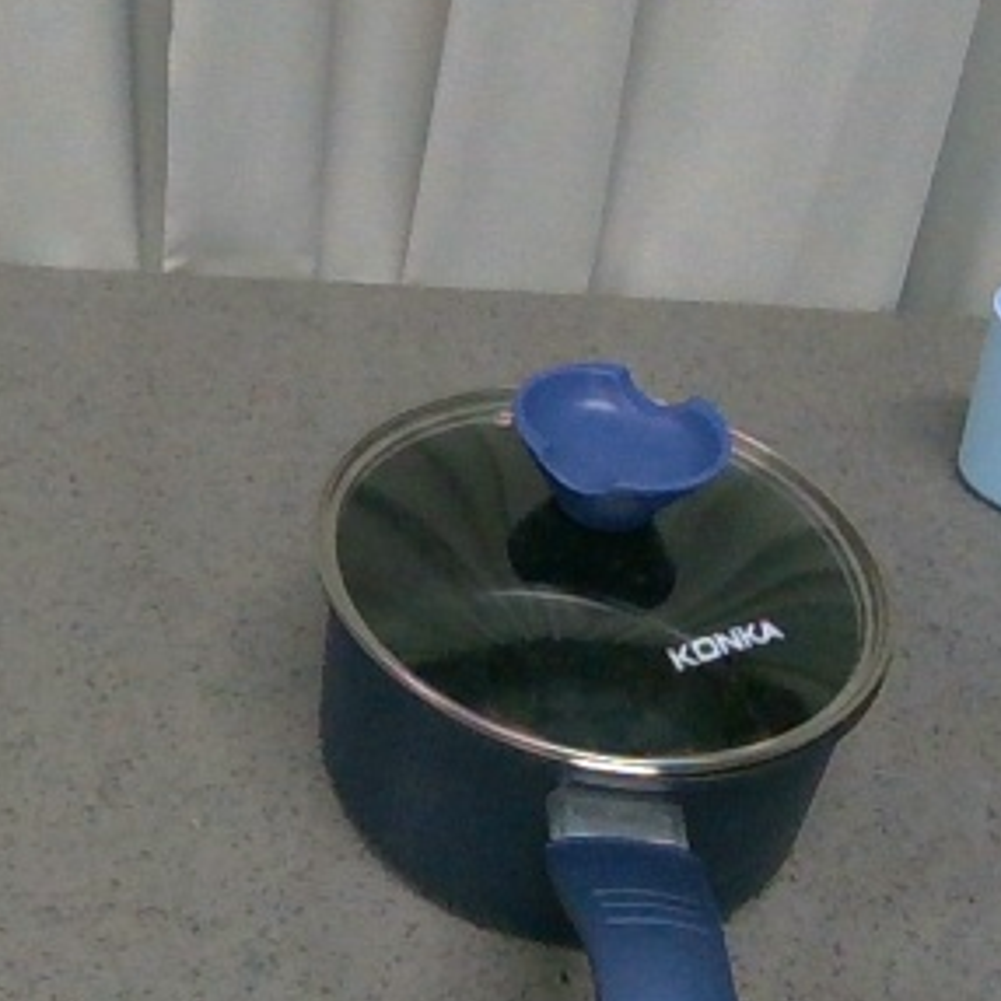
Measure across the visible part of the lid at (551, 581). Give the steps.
Physical size ≈ 16.7 cm
Endpoints: (319, 541), (888, 641)
Size in the image = √((888 - 319)² + (641 - 541)²) = 578 px
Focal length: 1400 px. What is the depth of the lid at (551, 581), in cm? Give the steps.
Depth = focal length · physical size / size in the image = 1400 · 16.7 / 578 = 40.4 cm
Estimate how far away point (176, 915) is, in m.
0.407
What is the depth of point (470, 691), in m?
0.373
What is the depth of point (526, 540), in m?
0.435
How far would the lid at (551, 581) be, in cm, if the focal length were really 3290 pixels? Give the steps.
Depth = focal length · physical size / size in the image = 3290 · 16.7 / 578 = 95.1 cm
